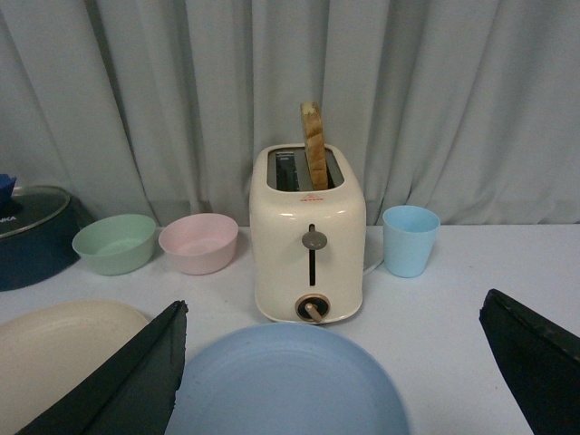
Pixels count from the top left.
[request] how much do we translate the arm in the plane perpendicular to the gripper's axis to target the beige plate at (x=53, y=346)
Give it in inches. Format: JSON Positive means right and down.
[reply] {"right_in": -11.0, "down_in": 10.2}
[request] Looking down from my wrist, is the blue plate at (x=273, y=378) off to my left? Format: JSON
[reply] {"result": true}
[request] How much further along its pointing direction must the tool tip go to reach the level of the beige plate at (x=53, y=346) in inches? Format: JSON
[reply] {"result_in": 8.1}
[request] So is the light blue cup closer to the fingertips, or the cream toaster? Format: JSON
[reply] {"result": "cream toaster"}
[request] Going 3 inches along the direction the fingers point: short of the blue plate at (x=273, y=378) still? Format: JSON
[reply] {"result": true}
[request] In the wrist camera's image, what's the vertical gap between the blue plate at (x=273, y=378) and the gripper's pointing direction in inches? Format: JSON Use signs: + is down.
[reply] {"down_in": 9.9}
